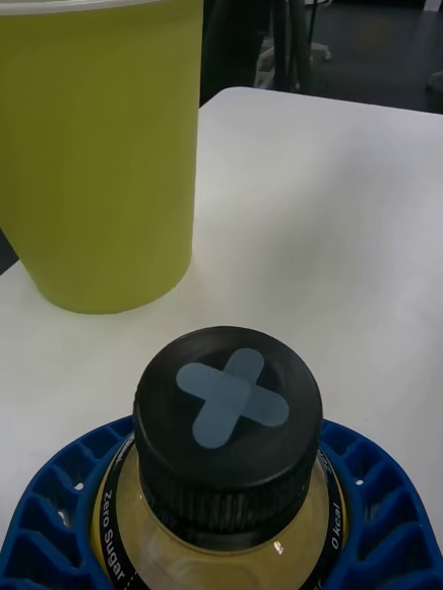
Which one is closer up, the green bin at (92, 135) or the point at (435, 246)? the green bin at (92, 135)
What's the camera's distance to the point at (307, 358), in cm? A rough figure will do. 32 cm
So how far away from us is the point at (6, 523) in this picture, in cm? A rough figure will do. 23 cm
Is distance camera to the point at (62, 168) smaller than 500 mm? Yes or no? yes
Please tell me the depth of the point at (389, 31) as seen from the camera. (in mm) 3970 mm
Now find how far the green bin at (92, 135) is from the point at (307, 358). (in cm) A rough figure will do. 22 cm
